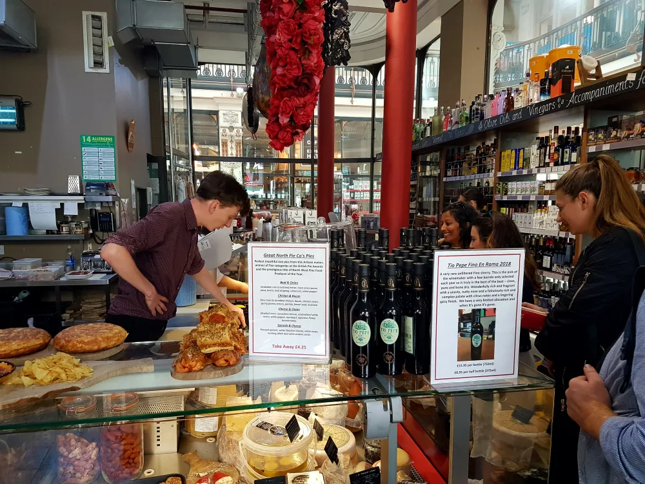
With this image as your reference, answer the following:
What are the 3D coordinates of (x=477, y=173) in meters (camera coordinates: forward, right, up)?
(5.17, 1.90, 0.84)

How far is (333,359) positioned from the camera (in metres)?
1.26

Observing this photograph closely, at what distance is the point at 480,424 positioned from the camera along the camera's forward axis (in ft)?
4.31

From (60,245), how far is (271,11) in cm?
467

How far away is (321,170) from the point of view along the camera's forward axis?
6.43 m

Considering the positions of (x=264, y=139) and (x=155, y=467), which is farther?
(x=264, y=139)

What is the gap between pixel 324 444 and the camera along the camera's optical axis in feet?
4.45

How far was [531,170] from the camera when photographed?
4051mm

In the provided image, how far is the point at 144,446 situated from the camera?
53.7 inches

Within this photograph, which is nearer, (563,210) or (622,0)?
(563,210)

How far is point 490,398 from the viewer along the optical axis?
125cm

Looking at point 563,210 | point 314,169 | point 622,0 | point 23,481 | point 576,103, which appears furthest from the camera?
point 314,169

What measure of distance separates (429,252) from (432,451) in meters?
0.64

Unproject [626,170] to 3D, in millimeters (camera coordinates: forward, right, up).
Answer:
(3188, 2302, 540)

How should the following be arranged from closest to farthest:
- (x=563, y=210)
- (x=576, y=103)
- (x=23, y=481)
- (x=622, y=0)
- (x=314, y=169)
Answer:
(x=23, y=481) → (x=563, y=210) → (x=576, y=103) → (x=622, y=0) → (x=314, y=169)

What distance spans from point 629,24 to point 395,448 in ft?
15.9

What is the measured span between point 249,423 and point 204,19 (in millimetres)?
8281

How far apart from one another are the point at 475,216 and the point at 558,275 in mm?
1073

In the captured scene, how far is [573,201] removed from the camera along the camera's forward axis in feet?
6.43

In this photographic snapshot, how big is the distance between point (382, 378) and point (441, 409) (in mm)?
238

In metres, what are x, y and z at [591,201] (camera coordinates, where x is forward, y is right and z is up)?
(1.90, 1.22, 0.18)

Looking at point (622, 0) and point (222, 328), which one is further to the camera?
point (622, 0)

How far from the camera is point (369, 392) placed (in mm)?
1093
